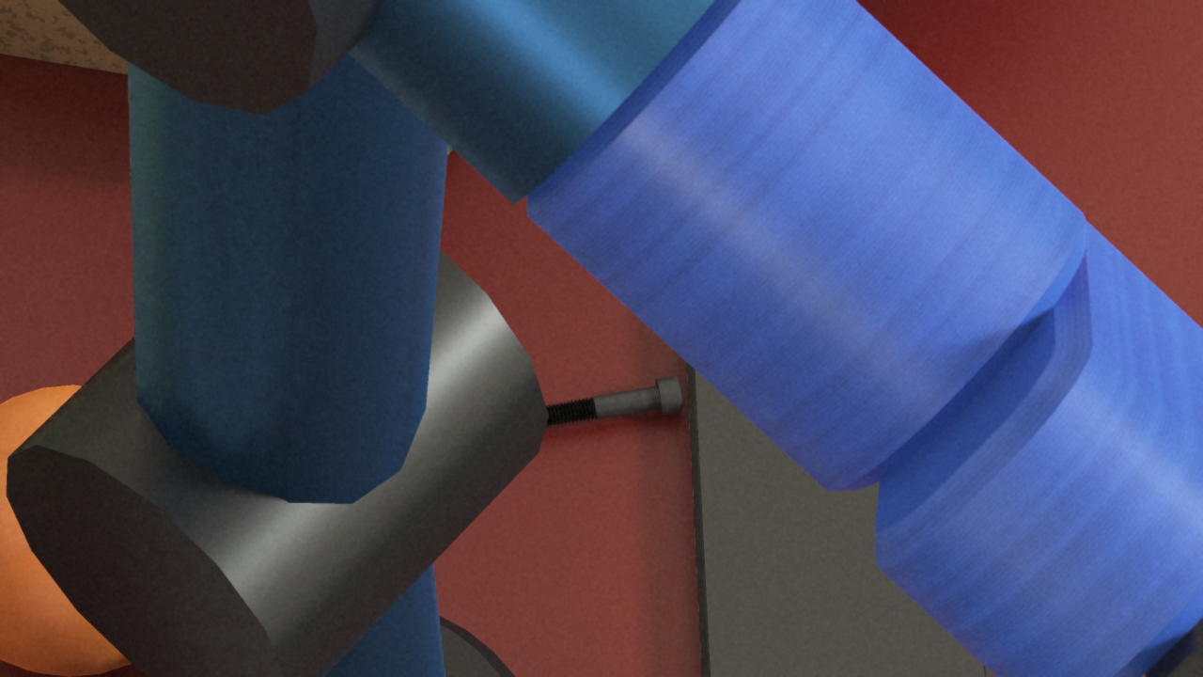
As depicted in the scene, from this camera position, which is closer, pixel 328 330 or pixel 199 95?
pixel 199 95

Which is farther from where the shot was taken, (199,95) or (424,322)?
(424,322)

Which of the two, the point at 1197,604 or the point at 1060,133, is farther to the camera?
the point at 1060,133

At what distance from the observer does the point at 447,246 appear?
1118 mm

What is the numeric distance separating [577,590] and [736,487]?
4.7 centimetres

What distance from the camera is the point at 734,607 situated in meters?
1.04

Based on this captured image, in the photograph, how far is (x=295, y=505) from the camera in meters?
0.84

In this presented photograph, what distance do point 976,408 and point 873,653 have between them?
1.318 feet

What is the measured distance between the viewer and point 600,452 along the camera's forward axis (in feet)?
3.54

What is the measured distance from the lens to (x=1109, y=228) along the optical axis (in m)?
1.12

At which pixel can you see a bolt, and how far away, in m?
(620,403), 1.078 m

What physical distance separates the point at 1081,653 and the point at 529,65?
0.12m

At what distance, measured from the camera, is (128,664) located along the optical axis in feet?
3.38

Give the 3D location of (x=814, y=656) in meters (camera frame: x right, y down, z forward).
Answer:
(0.051, 0.076, 1.031)

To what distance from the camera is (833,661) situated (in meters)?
1.03

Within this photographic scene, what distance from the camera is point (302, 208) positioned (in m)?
0.76

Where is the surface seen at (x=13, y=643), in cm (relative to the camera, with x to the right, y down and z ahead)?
(-13.7, 7.1, 100.9)

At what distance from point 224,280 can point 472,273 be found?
1.104 ft
